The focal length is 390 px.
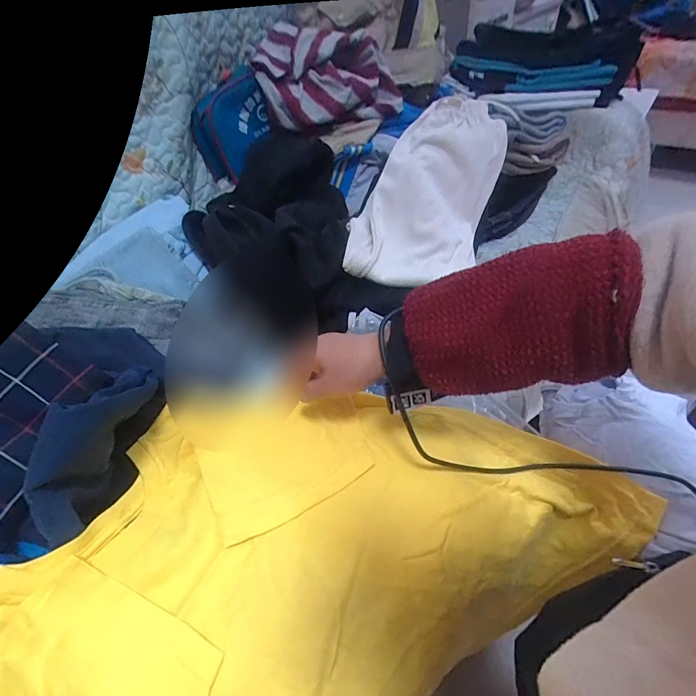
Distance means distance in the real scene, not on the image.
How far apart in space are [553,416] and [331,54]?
0.798 metres

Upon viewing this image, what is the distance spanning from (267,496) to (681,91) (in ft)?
6.556

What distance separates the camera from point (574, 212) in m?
0.948

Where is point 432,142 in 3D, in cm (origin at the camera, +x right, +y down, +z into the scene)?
(13.6, -32.8, 62.7)

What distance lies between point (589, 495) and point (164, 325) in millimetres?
532

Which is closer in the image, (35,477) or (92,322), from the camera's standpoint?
(35,477)

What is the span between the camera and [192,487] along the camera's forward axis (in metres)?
0.401

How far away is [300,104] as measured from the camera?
2.539 ft

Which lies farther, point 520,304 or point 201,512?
point 201,512

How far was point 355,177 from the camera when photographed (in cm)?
85.7

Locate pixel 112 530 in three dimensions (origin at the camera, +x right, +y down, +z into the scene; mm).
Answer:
(-209, 162, 348)

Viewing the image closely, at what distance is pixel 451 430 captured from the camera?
0.415m

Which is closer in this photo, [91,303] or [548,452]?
[548,452]

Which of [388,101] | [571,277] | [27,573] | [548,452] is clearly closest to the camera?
[571,277]

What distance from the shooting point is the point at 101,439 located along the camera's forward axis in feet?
1.193

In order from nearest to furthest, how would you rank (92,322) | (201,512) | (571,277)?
(571,277)
(201,512)
(92,322)

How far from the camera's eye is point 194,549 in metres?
0.353

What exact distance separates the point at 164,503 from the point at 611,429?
0.473 metres

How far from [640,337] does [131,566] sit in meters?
0.429

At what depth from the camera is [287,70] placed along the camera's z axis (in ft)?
2.524

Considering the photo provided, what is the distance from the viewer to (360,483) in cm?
38.5

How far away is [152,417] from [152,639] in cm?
21.0

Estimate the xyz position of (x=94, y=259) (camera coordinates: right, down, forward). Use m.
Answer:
(-0.384, -0.133, 0.593)
